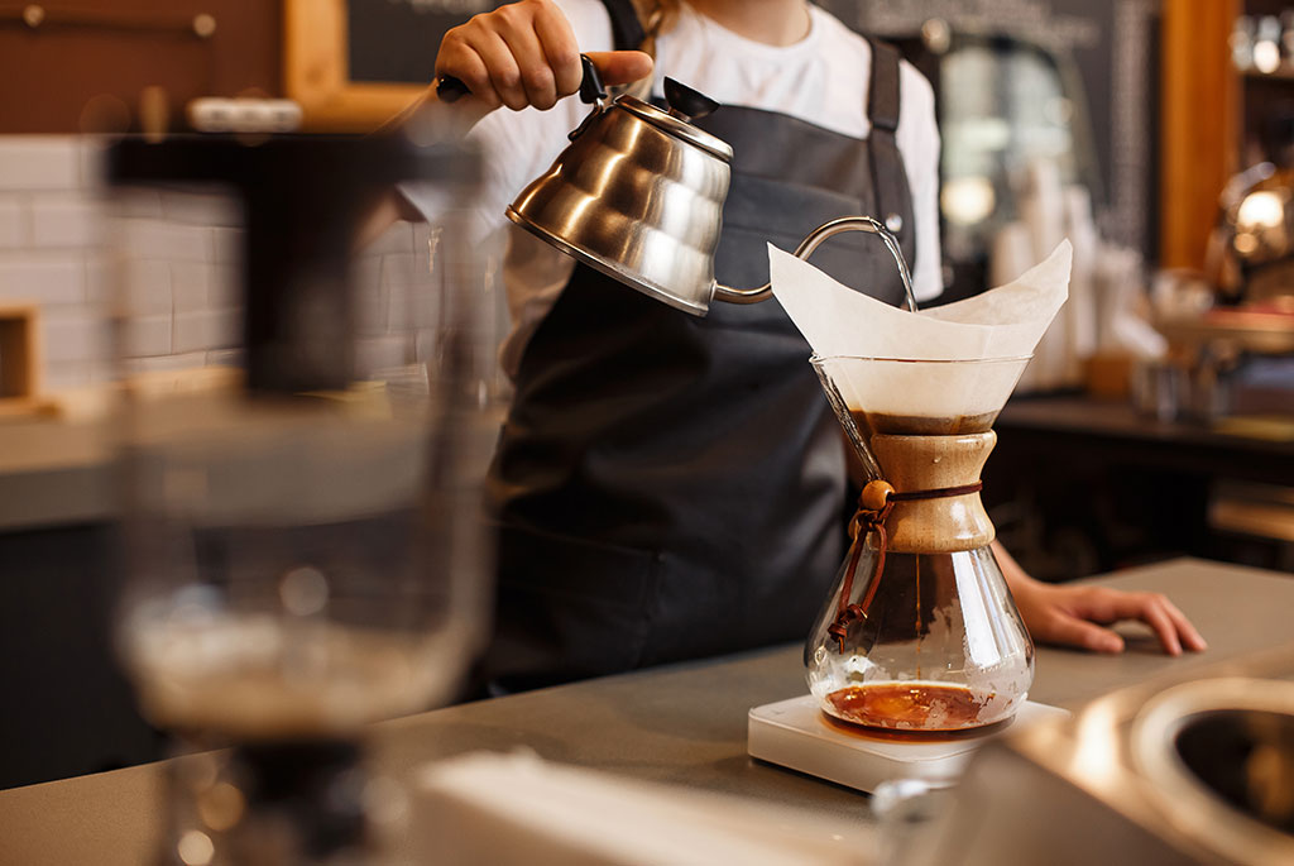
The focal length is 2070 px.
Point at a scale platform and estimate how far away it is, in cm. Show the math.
Location: (859, 747)
Edges: (748, 742), (1067, 716)
Size in pixels = √((1067 − 748)² + (742 − 716)²) = 320 px
Physical size ≈ 17.6 cm
Distance from the camera = focal length × physical size ÷ size in pixels = 2070 × 17.6 ÷ 320 = 113.8 cm
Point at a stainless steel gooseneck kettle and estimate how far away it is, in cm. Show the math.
Location: (651, 197)
Edges: (441, 96), (915, 306)
Size in pixels = √((915 − 441)² + (306 − 96)²) = 518 px
Physical size ≈ 29.5 cm
Distance from the camera = focal length × physical size ÷ size in pixels = 2070 × 29.5 ÷ 518 = 117.9 cm
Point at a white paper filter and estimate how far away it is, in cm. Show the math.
Location: (921, 336)
Edges: (800, 331), (1038, 339)
Size in pixels = √((1038 − 800)² + (339 − 331)²) = 238 px
Physical size ≈ 13.0 cm
Distance from the camera = focal length × physical size ÷ size in pixels = 2070 × 13.0 ÷ 238 = 113.1 cm
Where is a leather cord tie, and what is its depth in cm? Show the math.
Location: (875, 524)
Edges: (827, 632), (909, 491)
Size in pixels = √((909 − 827)² + (632 − 491)²) = 163 px
Physical size ≈ 9.0 cm
Distance from the camera = focal length × physical size ÷ size in pixels = 2070 × 9.0 ÷ 163 = 114.3 cm
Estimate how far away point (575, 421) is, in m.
1.533
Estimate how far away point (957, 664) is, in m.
1.132
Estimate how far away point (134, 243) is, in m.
0.766
